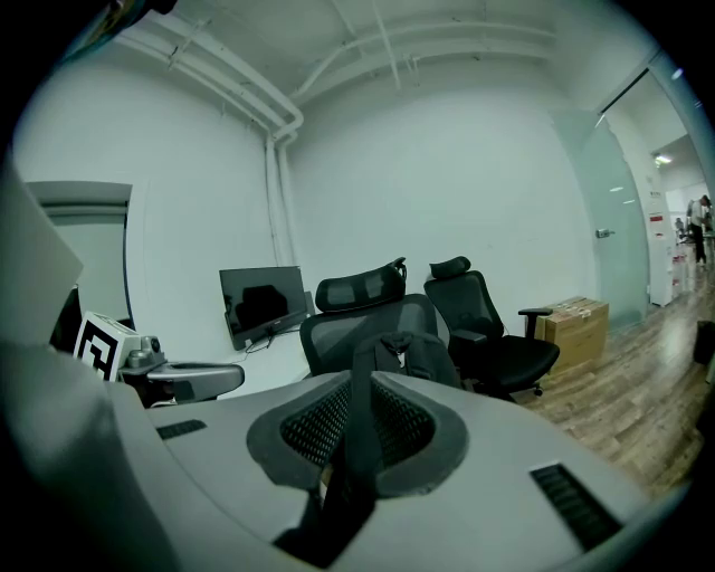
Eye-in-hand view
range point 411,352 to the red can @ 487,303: no red can visible
depth of the chair @ 358,293: 71.9 cm
camera depth of point 475,268: 130.5 cm
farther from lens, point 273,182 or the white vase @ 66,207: white vase not visible
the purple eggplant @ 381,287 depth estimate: not in frame
